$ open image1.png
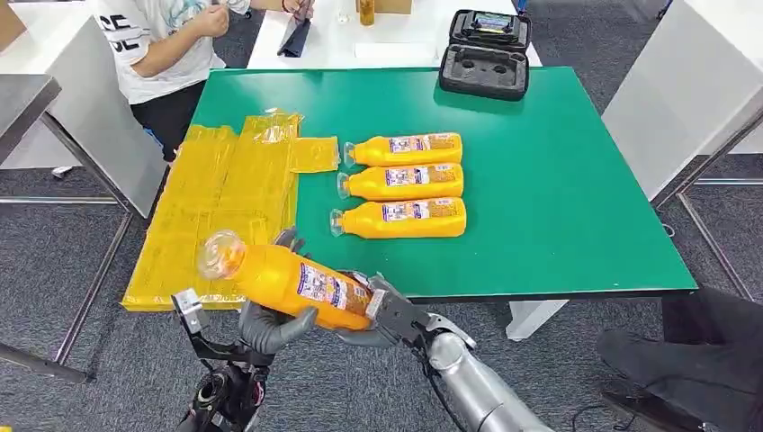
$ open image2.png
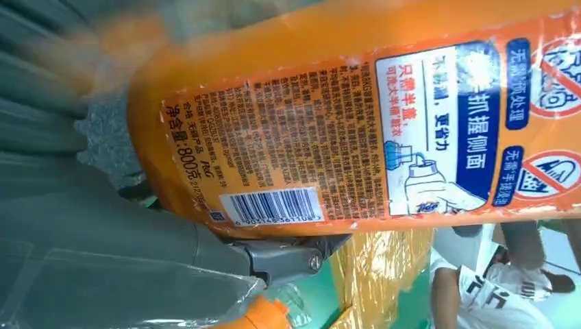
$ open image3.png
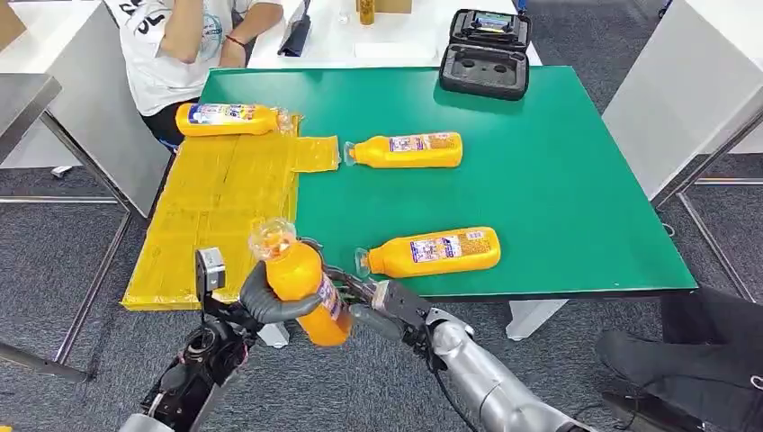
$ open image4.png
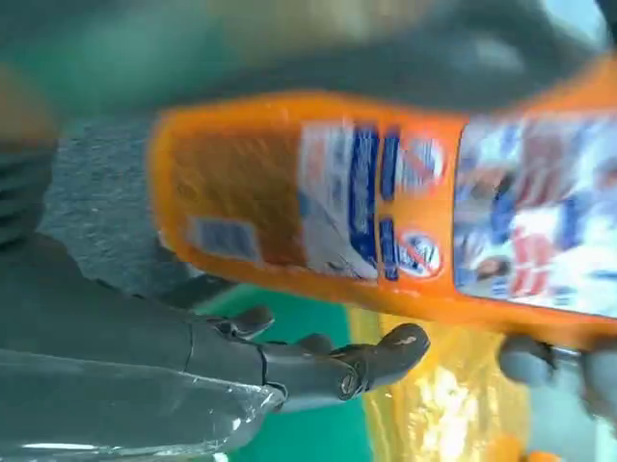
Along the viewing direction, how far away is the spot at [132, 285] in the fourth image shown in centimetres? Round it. About 94 centimetres
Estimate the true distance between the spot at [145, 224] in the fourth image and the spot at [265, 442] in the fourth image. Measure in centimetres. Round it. About 77 centimetres
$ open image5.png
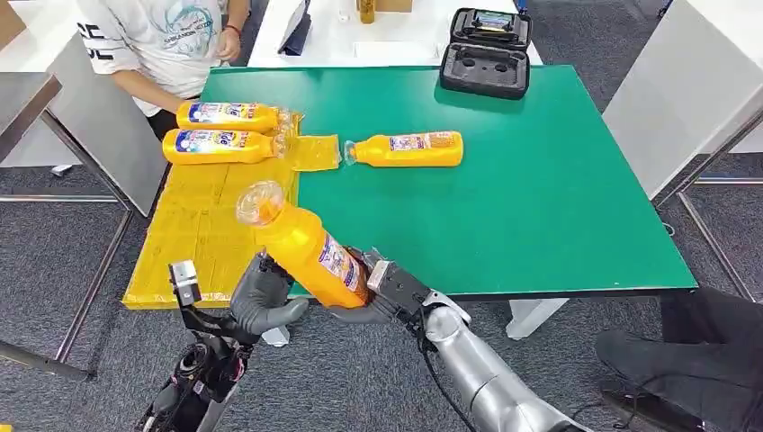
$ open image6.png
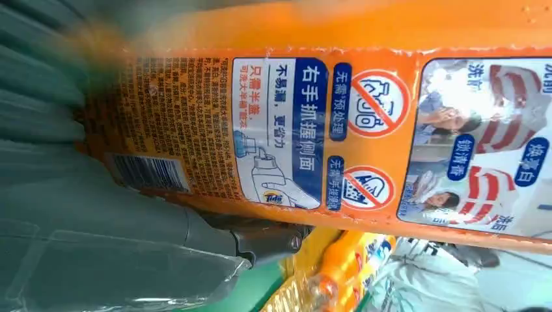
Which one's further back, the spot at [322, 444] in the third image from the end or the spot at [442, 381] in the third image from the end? The spot at [442, 381] in the third image from the end
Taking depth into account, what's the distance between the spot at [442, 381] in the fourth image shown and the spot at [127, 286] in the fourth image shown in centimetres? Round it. About 74 centimetres
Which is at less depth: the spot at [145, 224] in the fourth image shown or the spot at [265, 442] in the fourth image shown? The spot at [265, 442] in the fourth image shown
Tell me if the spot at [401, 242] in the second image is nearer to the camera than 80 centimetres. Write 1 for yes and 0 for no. 1
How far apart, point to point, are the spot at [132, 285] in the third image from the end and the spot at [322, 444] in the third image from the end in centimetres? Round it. About 74 centimetres
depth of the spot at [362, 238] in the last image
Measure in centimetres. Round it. About 56 centimetres
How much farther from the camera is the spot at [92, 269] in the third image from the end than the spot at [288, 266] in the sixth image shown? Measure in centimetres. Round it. 40 centimetres
